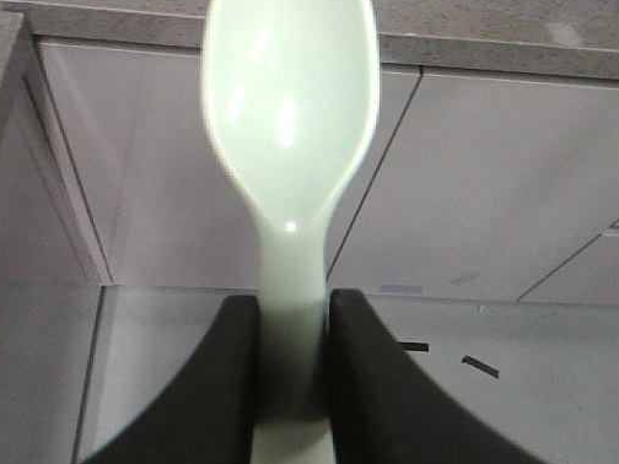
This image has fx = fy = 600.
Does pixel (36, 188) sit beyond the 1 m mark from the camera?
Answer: nope
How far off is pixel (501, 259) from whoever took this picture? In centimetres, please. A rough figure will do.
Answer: 108
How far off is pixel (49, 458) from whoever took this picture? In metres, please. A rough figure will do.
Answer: 0.84
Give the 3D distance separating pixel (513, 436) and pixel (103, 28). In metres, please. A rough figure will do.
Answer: 1.08
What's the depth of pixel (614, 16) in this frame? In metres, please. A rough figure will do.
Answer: 0.62
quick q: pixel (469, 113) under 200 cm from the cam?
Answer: yep
